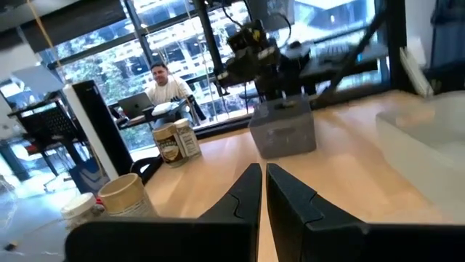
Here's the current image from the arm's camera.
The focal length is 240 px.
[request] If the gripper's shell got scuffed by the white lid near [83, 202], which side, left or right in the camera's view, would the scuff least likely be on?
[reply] Right
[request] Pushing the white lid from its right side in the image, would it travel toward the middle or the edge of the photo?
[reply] The edge
